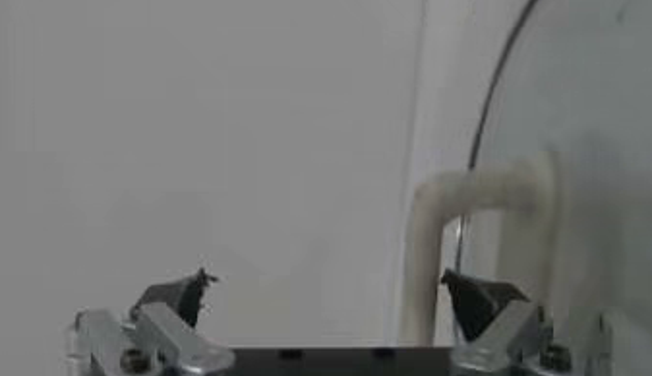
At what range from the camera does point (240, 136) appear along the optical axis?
19.47 inches

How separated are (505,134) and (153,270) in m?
0.309

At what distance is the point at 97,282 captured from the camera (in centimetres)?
51.3

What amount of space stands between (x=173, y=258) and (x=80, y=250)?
0.074 metres

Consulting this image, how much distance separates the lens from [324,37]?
481mm

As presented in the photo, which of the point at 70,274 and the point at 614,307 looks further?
the point at 70,274

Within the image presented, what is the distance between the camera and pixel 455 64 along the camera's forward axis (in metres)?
0.419

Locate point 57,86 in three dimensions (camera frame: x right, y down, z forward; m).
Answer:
(-0.205, -0.077, 0.469)

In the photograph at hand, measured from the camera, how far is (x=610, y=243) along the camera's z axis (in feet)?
0.818

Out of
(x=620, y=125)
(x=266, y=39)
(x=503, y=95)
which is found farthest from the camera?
(x=266, y=39)

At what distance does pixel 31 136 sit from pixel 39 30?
0.082m

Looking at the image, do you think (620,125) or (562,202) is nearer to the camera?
(620,125)

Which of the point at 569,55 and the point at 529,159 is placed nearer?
the point at 569,55

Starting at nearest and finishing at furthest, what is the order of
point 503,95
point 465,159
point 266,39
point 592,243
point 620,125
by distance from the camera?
point 620,125 < point 592,243 < point 503,95 < point 465,159 < point 266,39

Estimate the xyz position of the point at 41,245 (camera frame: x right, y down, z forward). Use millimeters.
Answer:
(-227, 45, 501)

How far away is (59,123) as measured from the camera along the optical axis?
0.476 metres

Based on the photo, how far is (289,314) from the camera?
1.770 ft

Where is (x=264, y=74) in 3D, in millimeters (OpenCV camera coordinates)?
(-48, -87, 483)

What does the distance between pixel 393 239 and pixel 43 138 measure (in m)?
0.288

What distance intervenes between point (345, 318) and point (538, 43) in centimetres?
31.2

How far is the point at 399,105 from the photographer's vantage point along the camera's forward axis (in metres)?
0.501

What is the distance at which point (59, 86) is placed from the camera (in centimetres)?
46.9

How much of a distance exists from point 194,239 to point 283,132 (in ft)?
0.368
